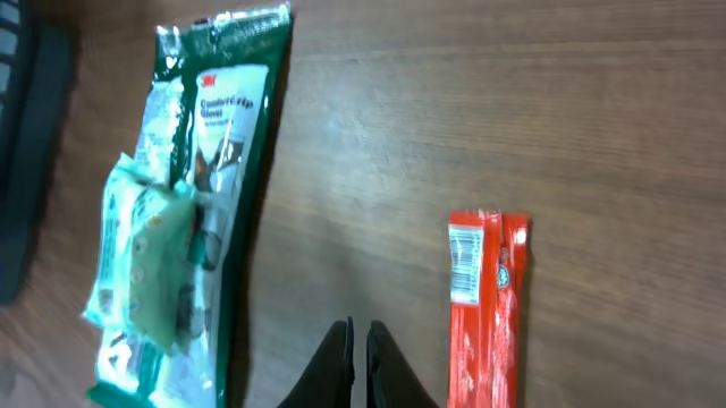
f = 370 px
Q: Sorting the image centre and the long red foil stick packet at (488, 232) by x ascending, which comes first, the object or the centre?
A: the centre
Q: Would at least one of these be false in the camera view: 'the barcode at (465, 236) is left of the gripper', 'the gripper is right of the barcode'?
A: yes
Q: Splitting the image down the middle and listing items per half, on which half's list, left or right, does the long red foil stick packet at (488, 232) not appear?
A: left
